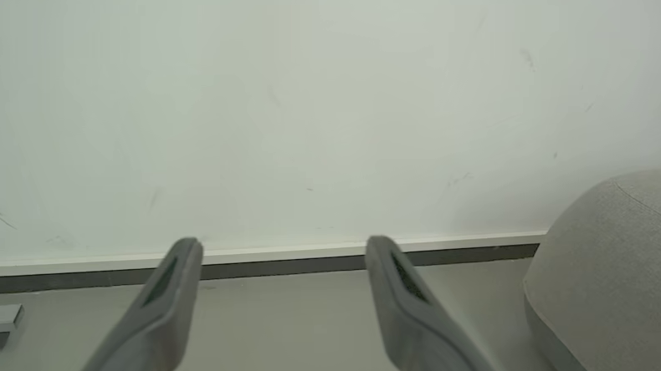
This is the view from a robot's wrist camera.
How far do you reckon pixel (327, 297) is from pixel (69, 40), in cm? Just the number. 60.7
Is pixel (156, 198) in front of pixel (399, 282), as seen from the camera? No.
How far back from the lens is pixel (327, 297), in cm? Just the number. 78.3
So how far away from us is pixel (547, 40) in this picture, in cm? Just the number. 73.0
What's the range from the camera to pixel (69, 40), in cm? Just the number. 53.9
